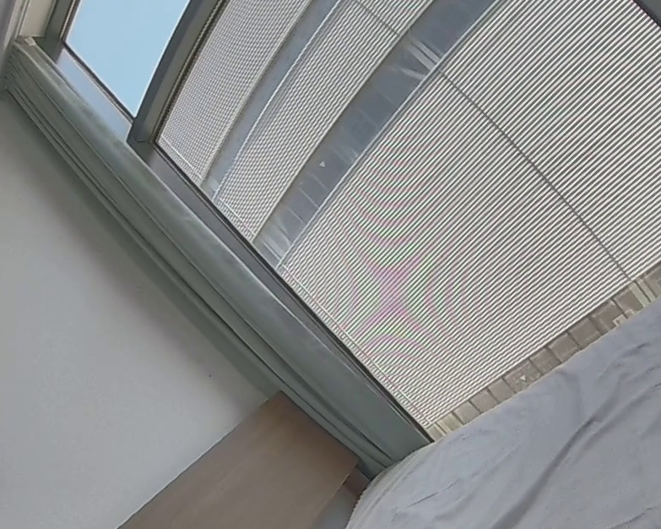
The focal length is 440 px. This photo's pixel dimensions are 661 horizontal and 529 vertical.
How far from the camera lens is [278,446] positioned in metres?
1.370

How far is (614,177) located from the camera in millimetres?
1012

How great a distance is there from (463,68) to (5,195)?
171.6 cm

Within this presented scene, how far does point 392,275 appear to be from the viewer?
4.582 ft

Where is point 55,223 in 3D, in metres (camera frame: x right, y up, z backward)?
(-1.088, 0.205, -1.647)

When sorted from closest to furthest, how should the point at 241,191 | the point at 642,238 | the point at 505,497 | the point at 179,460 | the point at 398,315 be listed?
the point at 505,497, the point at 642,238, the point at 179,460, the point at 398,315, the point at 241,191

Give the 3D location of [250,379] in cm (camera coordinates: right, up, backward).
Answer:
(-31.0, -42.3, -161.7)

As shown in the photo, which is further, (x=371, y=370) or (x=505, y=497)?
(x=371, y=370)

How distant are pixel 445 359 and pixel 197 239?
0.935 metres

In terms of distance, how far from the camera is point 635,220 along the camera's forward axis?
99.9cm

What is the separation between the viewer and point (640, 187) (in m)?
0.982

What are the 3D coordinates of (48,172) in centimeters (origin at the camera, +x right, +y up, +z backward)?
(-123.8, 45.1, -182.4)

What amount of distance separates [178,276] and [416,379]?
3.085 ft

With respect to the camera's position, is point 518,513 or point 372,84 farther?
point 372,84

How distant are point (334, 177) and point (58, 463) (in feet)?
3.833

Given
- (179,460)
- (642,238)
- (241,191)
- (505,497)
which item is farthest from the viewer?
(241,191)

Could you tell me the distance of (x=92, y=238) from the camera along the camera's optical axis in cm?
170.3

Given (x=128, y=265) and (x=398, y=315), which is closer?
(x=398, y=315)

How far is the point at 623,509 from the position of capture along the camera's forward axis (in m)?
0.411

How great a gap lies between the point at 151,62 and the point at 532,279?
1698 mm

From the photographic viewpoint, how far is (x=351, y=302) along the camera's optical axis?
1501mm

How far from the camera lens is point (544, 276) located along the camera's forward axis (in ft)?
3.765

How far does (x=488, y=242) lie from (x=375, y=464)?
845mm
